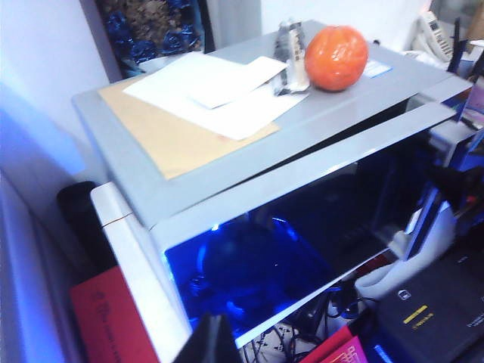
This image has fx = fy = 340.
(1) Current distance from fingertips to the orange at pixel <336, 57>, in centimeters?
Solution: 37.6 centimeters away.
